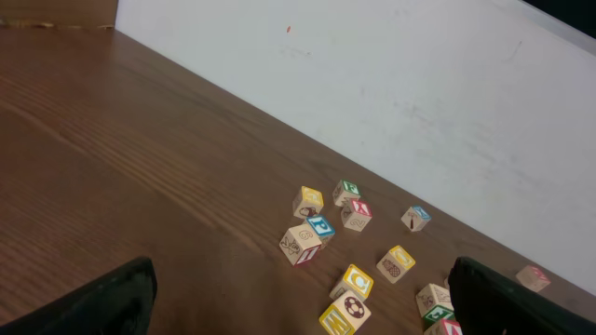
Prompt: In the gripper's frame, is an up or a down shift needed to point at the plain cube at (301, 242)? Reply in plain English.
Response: To aim directly at the plain cube at (301, 242), the end effector must shift, in its own frame, down.

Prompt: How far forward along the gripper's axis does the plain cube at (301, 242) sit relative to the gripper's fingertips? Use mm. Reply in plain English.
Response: In the gripper's forward direction, the gap from the tips to the plain cube at (301, 242) measures 181mm.

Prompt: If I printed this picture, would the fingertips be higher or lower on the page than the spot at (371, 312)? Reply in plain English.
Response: In the picture, the fingertips appear higher than the spot at (371, 312).

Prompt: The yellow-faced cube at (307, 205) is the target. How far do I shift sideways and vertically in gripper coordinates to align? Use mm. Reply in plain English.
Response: In gripper coordinates, pointing the fingers straight at the yellow-faced cube at (307, 205) calls for a shift of 10mm to the right and 142mm down.

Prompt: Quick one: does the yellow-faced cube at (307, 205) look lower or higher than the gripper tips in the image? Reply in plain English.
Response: In the image, the yellow-faced cube at (307, 205) appears higher than the gripper tips.

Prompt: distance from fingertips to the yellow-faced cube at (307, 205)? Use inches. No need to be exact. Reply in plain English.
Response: The distance separating the yellow-faced cube at (307, 205) from the fingertips is 12in.

